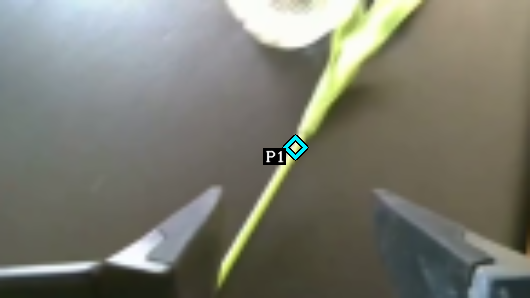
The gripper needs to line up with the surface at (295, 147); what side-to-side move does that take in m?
0.002 m left.
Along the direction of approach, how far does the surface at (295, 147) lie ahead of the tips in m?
About 0.059 m.
